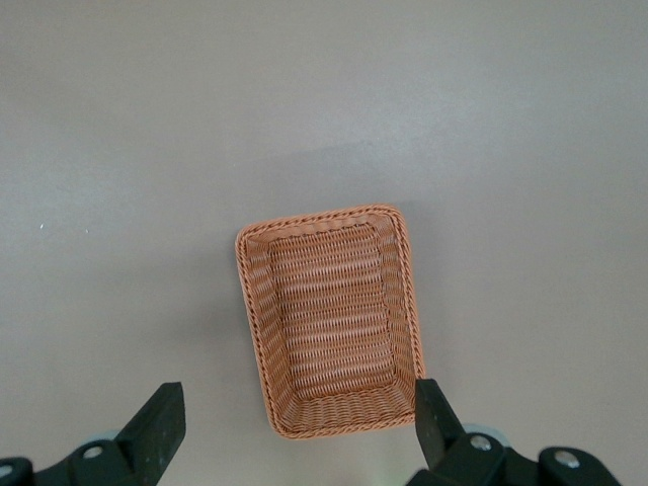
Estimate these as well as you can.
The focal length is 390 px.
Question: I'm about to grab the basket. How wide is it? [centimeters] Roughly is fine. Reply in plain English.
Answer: Width-wise, the basket comes in at 24cm.

